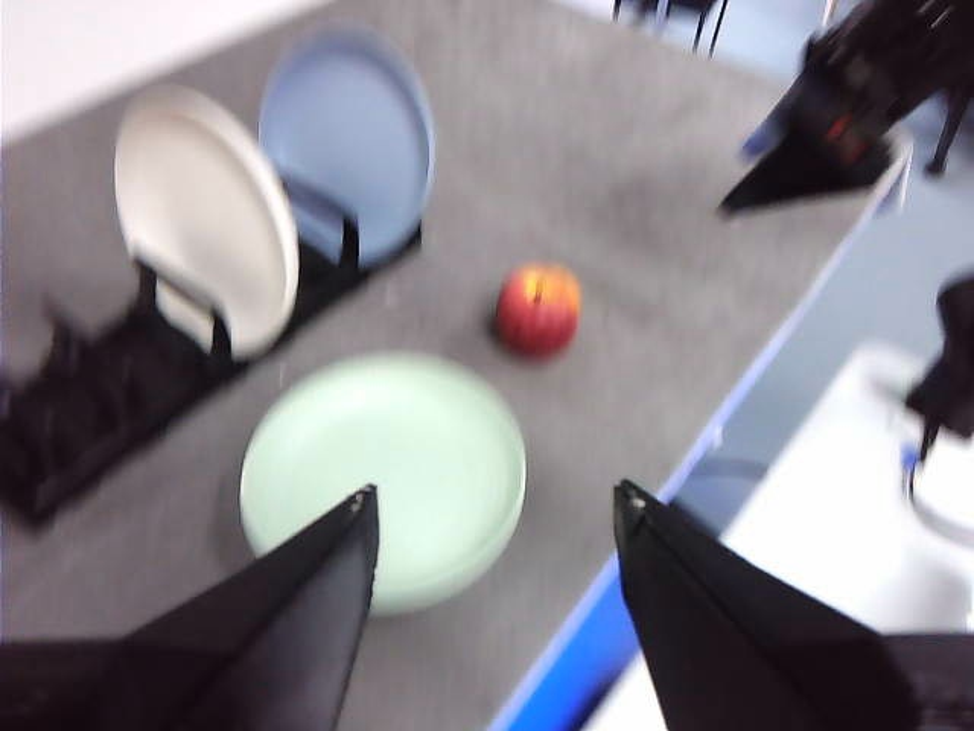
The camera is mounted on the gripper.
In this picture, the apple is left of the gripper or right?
right

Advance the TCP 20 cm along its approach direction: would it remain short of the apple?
yes

